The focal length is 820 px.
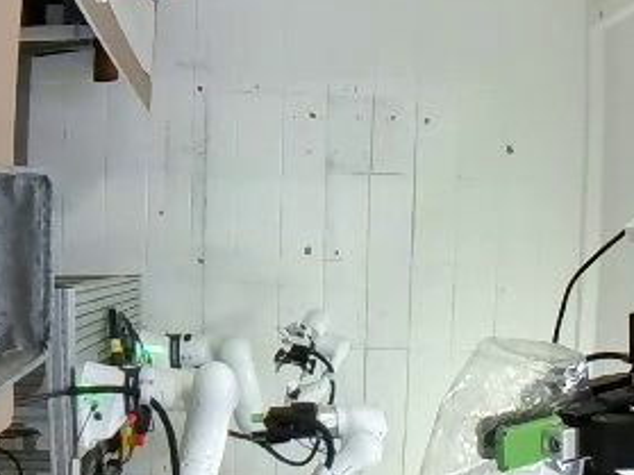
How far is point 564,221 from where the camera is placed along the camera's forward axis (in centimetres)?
359.9

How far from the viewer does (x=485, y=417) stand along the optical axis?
41.2 cm

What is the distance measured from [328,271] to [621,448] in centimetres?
315.8

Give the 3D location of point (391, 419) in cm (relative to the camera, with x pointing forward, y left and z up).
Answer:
(357.8, -33.5, -80.0)

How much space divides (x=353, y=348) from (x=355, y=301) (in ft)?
0.685

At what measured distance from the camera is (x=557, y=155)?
141.30 inches

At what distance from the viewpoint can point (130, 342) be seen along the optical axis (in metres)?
2.468

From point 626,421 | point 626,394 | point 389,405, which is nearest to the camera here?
point 626,421

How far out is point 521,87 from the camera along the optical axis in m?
3.569

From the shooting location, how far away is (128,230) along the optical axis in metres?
3.481

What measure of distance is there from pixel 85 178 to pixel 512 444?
10.778ft

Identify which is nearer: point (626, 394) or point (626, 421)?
point (626, 421)

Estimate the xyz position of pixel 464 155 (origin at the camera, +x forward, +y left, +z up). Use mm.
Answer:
(3566, -643, 365)

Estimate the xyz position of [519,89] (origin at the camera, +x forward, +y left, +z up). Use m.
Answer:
(3.567, -0.892, 0.670)

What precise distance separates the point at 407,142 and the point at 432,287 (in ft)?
2.103

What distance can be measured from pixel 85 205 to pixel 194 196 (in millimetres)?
476

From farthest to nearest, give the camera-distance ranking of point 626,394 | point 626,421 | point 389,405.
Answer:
1. point 389,405
2. point 626,394
3. point 626,421

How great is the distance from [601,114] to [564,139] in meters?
0.203

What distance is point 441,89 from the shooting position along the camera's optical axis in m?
3.547

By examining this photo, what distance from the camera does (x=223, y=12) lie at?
137.19 inches

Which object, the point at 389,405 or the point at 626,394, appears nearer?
the point at 626,394

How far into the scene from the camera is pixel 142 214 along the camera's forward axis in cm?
348.3
